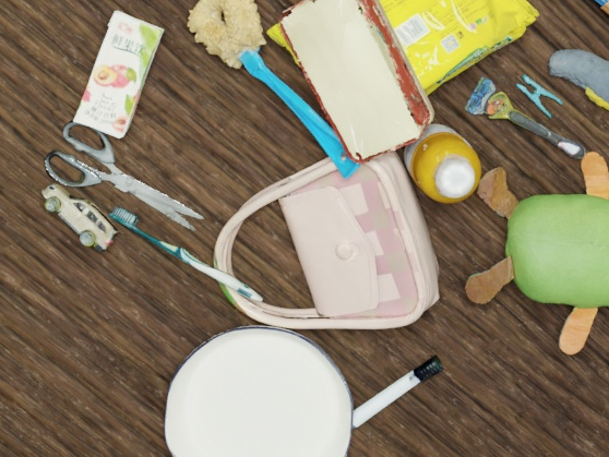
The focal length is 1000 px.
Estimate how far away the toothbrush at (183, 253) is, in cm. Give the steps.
Edges: (112, 210), (259, 301)
Physical span across the view ~ 18.6 cm
Apparent span = sqrt((259 - 112)**2 + (301 - 210)**2) = 173 px
Distance from the camera = focal length * physical span / apparent span = 1000 * 18.6 / 173 = 107.5 cm
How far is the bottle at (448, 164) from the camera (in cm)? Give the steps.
Edges: (419, 141), (472, 194)
Physical span across the view ~ 7.7 cm
Apparent span = sqrt((472 - 419)**2 + (194 - 141)**2) = 75 px
Distance from the camera = focal length * physical span / apparent span = 1000 * 7.7 / 75 = 102.7 cm
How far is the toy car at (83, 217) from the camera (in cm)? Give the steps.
Edges: (47, 186), (109, 245)
Physical span across the view ~ 9.1 cm
Apparent span = sqrt((109 - 47)**2 + (245 - 186)**2) = 86 px
Distance from the camera = focal length * physical span / apparent span = 1000 * 9.1 / 86 = 105.8 cm
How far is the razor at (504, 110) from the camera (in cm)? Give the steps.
Edges: (470, 95), (586, 153)
Physical span across the view ~ 14.2 cm
Apparent span = sqrt((586 - 470)**2 + (153 - 95)**2) = 130 px
Distance from the camera = focal length * physical span / apparent span = 1000 * 14.2 / 130 = 109.2 cm
